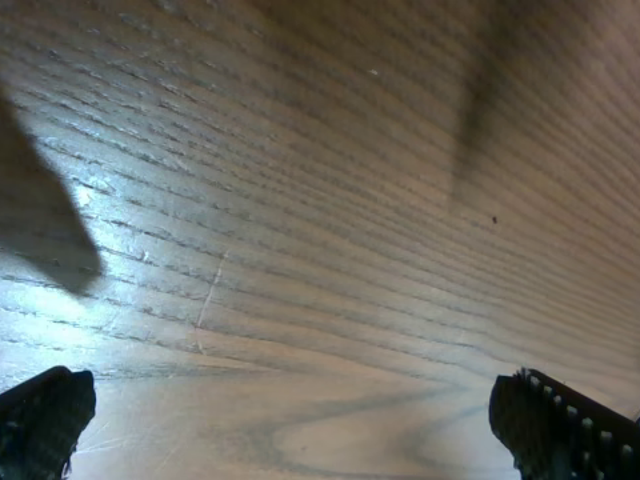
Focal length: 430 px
what is distance of pixel (275, 166) to the camera
[cm] Digits only.

10.3

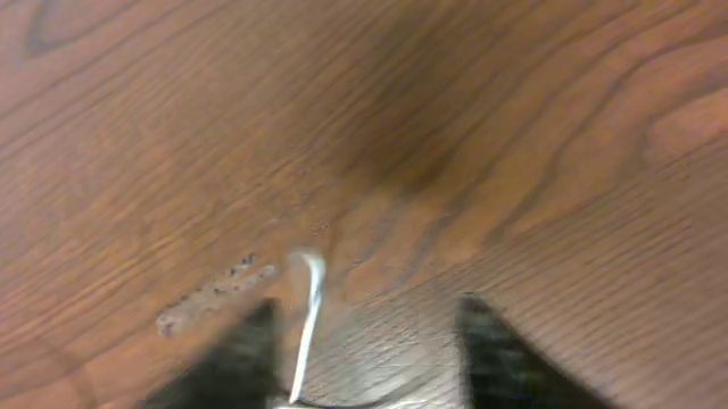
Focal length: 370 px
what is distance of pixel (243, 86) to the camera
[cm] Digits only.

21.6

